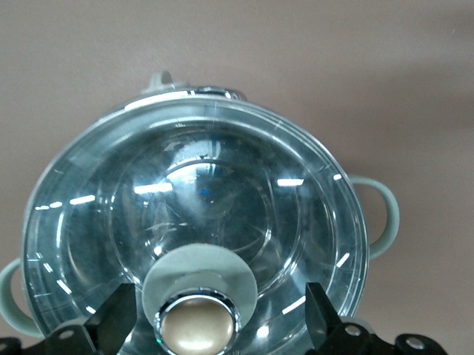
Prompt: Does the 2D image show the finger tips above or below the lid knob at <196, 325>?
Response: above

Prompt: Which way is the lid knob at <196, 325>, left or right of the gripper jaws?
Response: left

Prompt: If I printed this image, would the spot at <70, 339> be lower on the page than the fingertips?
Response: yes

